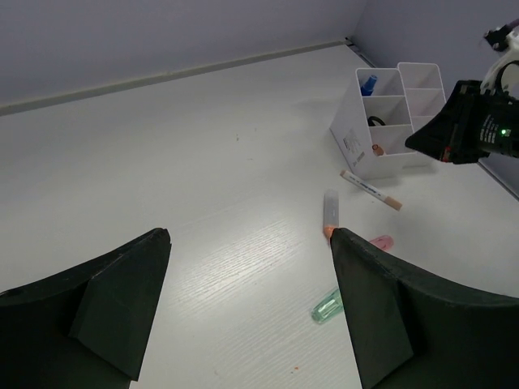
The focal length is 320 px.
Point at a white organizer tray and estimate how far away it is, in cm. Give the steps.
Location: (408, 97)
Edge pixels: (380, 68), (397, 174)
Size in pixels = √((397 - 380)² + (174 - 68)²) = 107 px
Real size ≈ 19.7 cm
Depth = focal length × real size / size in pixels = 320 × 19.7 / 107 = 58.9 cm
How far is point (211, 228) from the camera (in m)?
0.47
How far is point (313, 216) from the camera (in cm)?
52.1
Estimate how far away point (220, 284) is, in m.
0.43
